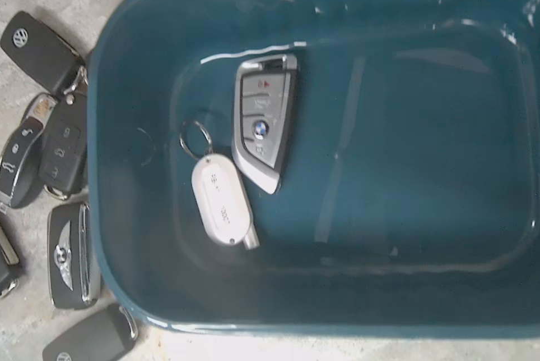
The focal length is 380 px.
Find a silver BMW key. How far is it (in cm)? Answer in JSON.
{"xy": [264, 76], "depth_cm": 23.2}
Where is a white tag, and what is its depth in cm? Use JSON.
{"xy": [216, 178], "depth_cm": 23.7}
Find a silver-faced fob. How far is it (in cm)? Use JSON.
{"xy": [18, 185], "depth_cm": 27.0}
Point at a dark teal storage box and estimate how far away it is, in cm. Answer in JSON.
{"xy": [459, 211], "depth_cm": 21.7}
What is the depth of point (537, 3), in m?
0.193
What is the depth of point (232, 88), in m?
0.246
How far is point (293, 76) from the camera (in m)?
0.229
